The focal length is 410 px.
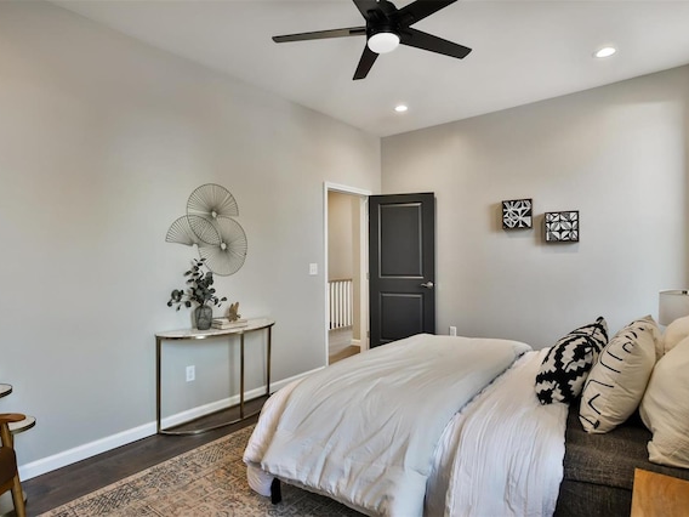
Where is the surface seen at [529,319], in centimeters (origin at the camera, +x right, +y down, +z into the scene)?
(192, 64, 430)

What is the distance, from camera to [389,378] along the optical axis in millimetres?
2054

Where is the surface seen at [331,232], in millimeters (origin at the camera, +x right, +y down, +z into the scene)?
(-261, -524, 8168)

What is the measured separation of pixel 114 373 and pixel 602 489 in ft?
9.05

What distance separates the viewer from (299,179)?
4174 millimetres

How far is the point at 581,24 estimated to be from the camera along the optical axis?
284 centimetres

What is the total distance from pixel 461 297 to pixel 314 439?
3294mm

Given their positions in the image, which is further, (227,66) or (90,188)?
(227,66)

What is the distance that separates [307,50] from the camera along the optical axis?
10.1 feet

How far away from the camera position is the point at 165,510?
77.9 inches

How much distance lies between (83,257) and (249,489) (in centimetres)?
175

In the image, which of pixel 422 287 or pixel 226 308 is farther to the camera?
pixel 422 287

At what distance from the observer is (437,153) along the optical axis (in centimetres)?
491

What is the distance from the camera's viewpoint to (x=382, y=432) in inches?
65.8

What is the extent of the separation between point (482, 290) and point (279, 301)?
227 centimetres

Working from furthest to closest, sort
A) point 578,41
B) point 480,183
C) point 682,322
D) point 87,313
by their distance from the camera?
point 480,183 → point 578,41 → point 87,313 → point 682,322

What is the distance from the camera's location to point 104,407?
2661 mm

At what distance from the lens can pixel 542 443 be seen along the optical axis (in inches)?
57.9

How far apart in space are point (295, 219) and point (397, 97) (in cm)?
157

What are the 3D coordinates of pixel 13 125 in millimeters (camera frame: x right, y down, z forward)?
(-1897, -762, 2276)

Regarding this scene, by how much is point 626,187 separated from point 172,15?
13.1 feet

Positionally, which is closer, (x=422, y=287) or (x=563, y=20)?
(x=563, y=20)

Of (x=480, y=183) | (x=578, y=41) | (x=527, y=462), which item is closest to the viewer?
(x=527, y=462)
